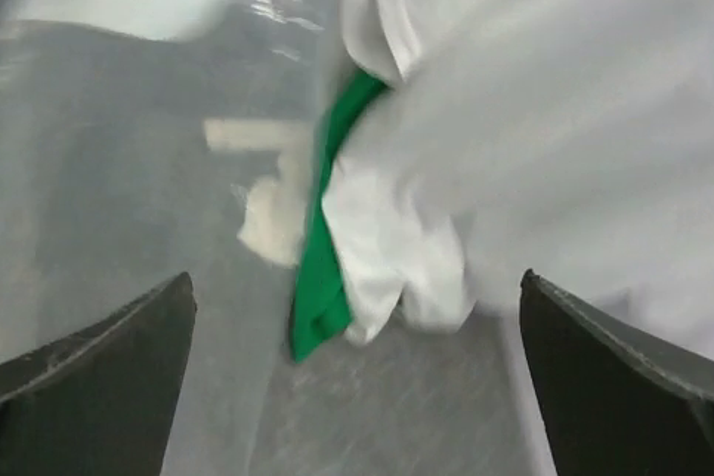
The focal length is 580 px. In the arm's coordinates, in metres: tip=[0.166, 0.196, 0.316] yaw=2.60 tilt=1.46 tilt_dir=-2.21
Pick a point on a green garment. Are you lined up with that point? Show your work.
Green garment: pixel (330, 255)
Spot straight below the gripper: (1, 449)
Offset right in the image ≈ 0.214 m
Offset up in the image ≈ 0.191 m
Image right, in the arm's axes = (cos(yaw), sin(yaw)) = (cos(2.60), sin(2.60)) = (-0.857, 0.516)
Image up, in the arm's axes = (-sin(yaw), cos(yaw)) = (-0.516, -0.857)
Move = offset right × image right + offset up × image up = 0.214 × (-0.857, 0.516) + 0.191 × (-0.516, -0.857) = (-0.282, -0.053) m
Goal = tip + move = (0.166, 0.196) + (-0.282, -0.053) = (-0.116, 0.143) m
Distance to move = √((-0.282)² + (-0.053)²) = 0.287 m
Lined up (within 0.02 m)? 0.287 ≥ 0.02, so no
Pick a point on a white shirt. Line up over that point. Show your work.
White shirt: pixel (559, 77)
Spot straight below the gripper: (1, 449)
Offset right in the image ≈ 0.231 m
Offset up in the image ≈ 0.253 m
Image right, in the arm's axes = (cos(yaw), sin(yaw)) = (cos(2.60), sin(2.60)) = (-0.857, 0.516)
Image up, in the arm's axes = (-sin(yaw), cos(yaw)) = (-0.516, -0.857)
Move = offset right × image right + offset up × image up = 0.231 × (-0.857, 0.516) + 0.253 × (-0.516, -0.857) = (-0.329, -0.098) m
Goal = tip + move = (0.166, 0.196) + (-0.329, -0.098) = (-0.163, 0.098) m
Distance to move = √((-0.329)² + (-0.098)²) = 0.343 m
Lined up already (within 0.02 m)? 0.343 ≥ 0.02, so no
